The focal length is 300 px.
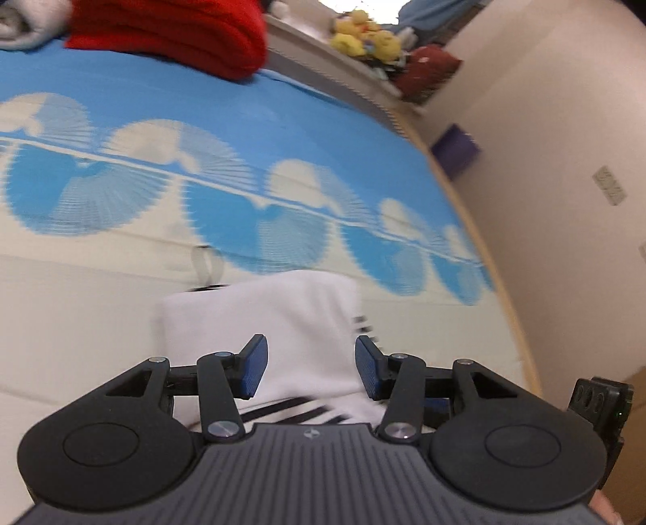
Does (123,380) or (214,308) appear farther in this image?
(214,308)

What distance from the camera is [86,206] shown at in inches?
11.97

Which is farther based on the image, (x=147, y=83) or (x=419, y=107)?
(x=419, y=107)

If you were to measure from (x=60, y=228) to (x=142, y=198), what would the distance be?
128 millimetres

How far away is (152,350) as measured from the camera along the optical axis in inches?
10.81

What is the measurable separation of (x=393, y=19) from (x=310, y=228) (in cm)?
179.1

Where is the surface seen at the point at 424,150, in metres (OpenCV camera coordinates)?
(0.465, -0.515, 1.186)

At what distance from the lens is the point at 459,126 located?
1.228 meters

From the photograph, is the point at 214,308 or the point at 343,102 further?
the point at 343,102

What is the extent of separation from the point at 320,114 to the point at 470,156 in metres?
0.859

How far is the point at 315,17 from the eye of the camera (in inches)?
47.60

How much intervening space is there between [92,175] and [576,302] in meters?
1.472

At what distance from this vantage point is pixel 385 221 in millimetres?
689

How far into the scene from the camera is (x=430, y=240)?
778 millimetres

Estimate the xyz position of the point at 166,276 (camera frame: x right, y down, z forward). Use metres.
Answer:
(-0.179, 0.009, 0.330)

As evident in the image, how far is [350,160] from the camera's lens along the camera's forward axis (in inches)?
30.35

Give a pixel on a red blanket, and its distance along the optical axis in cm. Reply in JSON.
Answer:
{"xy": [169, 32], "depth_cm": 49.5}

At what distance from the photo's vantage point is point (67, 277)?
25.1 cm

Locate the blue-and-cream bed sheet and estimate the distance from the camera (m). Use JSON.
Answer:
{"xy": [282, 133], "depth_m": 0.660}

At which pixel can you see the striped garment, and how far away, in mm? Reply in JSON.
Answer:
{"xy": [282, 323], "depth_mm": 299}

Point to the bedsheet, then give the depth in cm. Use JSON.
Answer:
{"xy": [101, 306], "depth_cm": 26.3}
